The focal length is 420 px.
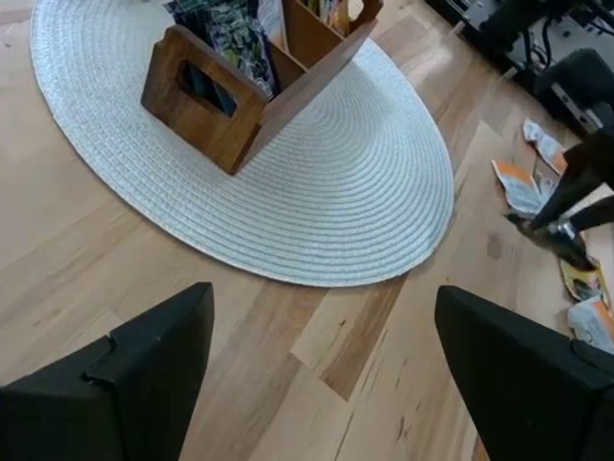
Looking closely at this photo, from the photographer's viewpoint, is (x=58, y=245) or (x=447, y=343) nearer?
(x=447, y=343)

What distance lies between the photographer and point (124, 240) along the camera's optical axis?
22.4 centimetres

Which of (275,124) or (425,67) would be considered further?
(425,67)

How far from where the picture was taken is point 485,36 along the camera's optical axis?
659mm

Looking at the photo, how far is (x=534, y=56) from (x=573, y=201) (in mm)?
478

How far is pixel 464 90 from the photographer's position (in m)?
0.558

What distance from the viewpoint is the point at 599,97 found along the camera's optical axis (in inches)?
11.96

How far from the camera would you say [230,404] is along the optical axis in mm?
206

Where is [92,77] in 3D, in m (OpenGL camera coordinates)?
(-0.142, 0.101, -0.269)

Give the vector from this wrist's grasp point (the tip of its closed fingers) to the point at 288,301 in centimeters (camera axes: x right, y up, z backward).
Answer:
(-1.9, -2.3, -14.4)

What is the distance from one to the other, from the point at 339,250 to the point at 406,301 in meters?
0.062

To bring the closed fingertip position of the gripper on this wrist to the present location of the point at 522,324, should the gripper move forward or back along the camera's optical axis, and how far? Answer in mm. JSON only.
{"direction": "back", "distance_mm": 27}

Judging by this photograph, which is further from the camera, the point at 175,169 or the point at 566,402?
the point at 175,169

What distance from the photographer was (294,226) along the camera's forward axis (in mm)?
286

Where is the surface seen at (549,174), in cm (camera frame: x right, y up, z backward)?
(31.3, 7.2, -54.0)

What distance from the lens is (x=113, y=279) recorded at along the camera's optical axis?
0.210 metres

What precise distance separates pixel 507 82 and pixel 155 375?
72.5 centimetres

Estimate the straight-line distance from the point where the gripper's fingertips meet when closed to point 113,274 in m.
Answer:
0.149

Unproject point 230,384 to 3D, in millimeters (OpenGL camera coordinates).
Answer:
(-39, -79, -211)

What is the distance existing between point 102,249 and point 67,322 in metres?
0.042

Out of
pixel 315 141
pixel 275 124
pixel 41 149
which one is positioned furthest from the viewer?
pixel 315 141

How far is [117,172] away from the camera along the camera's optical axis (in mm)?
242

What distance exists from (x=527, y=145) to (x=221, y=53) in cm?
46.2

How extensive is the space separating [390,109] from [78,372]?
1.372ft

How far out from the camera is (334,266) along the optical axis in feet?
0.931

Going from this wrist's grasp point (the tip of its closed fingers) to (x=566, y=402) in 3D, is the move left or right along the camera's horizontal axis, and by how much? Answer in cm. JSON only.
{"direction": "right", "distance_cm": 3.3}

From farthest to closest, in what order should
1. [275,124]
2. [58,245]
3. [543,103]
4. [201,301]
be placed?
[543,103]
[275,124]
[58,245]
[201,301]
